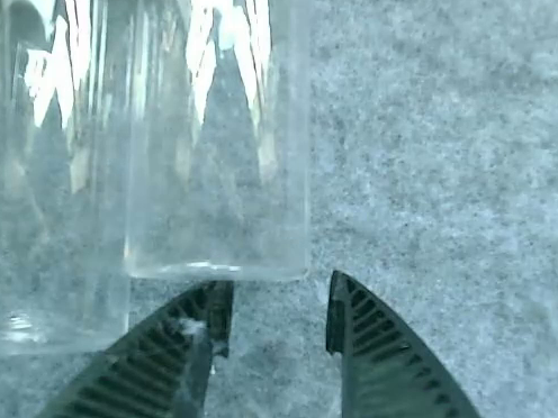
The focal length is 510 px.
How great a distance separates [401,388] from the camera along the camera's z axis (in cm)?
9.0

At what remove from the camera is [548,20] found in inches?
5.77

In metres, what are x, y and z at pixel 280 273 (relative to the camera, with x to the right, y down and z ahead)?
(0.000, 0.017, 0.137)

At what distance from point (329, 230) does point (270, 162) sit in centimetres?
2.5

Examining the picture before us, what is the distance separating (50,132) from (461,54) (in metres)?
0.118

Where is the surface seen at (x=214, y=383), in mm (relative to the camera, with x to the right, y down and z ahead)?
(-17, 45, 133)

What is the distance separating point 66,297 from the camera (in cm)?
13.5

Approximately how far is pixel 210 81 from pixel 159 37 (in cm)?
2.0

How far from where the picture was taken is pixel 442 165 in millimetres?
141

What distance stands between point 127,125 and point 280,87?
44 millimetres

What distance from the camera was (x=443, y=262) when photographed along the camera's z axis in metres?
0.138

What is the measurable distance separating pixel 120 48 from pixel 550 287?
136 millimetres

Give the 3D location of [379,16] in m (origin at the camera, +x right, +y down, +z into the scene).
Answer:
(0.029, -0.056, 0.146)

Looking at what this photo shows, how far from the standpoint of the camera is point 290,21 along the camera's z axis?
0.477 feet

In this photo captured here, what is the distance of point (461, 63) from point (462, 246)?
52 mm

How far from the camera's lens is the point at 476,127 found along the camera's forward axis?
143 mm

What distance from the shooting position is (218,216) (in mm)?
138

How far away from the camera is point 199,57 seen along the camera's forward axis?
143 mm
